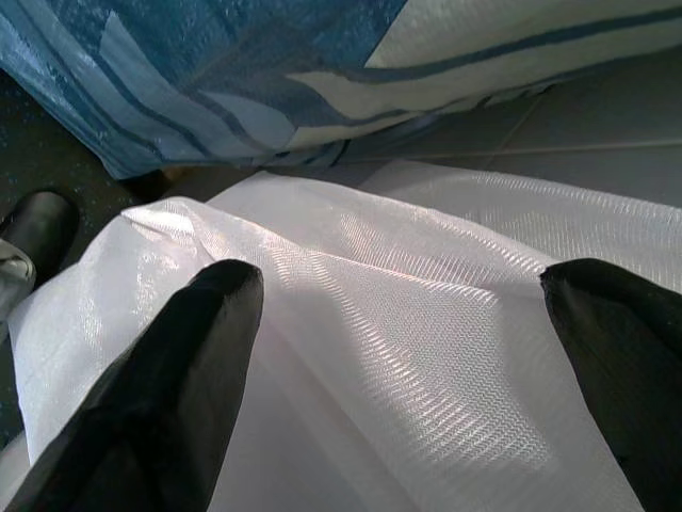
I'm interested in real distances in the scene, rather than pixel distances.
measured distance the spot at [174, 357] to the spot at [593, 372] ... 3.0 inches
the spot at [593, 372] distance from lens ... 3.3 inches
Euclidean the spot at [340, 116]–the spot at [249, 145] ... 3.3 inches
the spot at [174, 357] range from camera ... 2.4 inches
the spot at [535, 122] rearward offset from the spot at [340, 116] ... 2.1 inches
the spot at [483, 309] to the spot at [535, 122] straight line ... 7.7 inches
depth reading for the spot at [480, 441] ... 3.7 inches
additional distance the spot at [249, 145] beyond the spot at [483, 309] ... 6.3 inches
